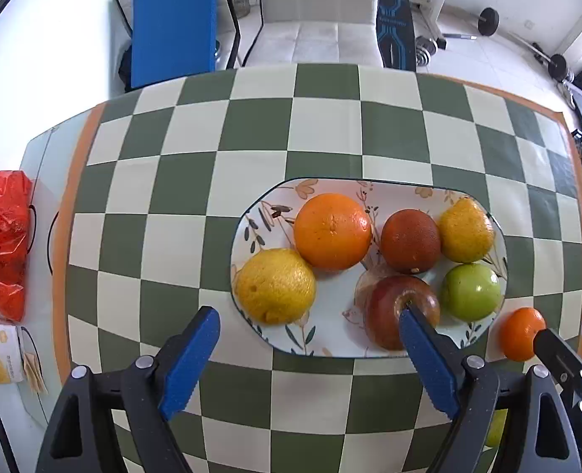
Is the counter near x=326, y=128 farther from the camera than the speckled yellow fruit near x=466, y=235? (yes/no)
Yes.
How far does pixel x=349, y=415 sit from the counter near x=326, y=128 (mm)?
From the counter near x=326, y=128 to pixel x=349, y=415 it is 305 millimeters.
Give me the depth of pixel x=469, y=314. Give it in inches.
The camera is separated from pixel x=469, y=314 by 6.8 inches.
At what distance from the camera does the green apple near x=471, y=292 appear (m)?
Looking through the camera, the green apple near x=471, y=292 is about 0.170 meters away.
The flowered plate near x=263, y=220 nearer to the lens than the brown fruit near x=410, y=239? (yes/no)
No.
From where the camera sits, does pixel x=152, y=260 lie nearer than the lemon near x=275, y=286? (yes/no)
No.
